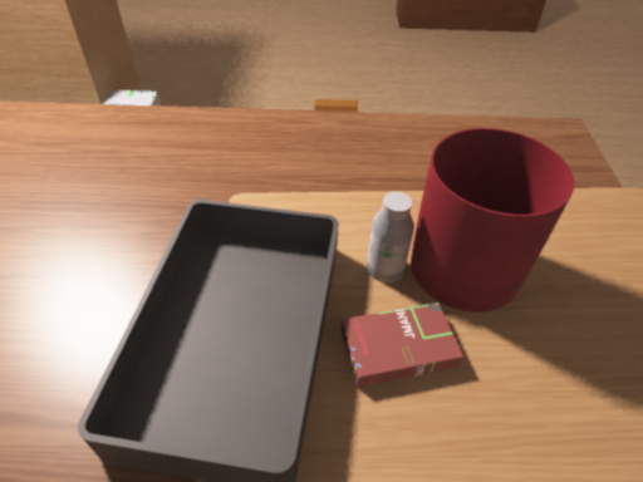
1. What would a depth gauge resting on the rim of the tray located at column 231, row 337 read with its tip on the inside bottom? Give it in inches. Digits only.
1.9
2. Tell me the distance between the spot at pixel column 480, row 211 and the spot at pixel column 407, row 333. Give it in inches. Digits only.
5.8
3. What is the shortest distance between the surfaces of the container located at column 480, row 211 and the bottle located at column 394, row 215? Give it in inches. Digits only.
0.2
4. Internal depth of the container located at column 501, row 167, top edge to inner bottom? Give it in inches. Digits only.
5.8
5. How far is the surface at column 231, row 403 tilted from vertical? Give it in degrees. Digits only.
90
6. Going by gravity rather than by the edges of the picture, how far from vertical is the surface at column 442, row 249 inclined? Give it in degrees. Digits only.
1
